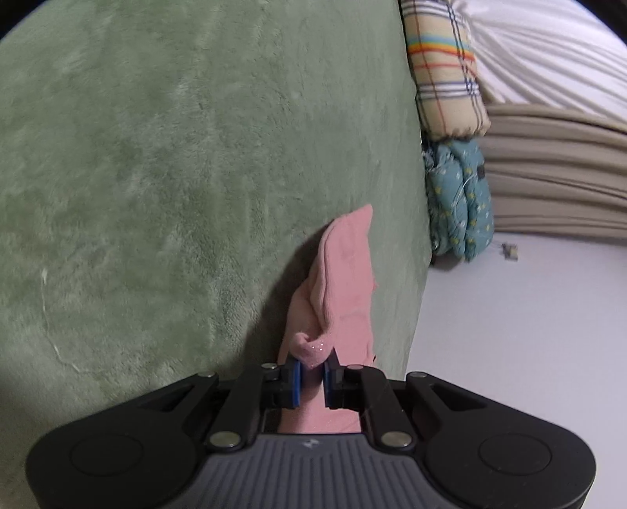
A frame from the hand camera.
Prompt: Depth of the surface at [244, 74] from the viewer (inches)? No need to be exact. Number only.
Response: 7

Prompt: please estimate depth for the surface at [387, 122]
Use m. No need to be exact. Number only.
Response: 0.54

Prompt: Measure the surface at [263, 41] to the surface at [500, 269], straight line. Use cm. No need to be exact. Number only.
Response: 162

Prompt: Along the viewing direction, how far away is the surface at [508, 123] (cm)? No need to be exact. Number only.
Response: 114

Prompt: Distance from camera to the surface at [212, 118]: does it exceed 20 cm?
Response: no

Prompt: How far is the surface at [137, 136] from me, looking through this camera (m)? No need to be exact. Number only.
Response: 0.11

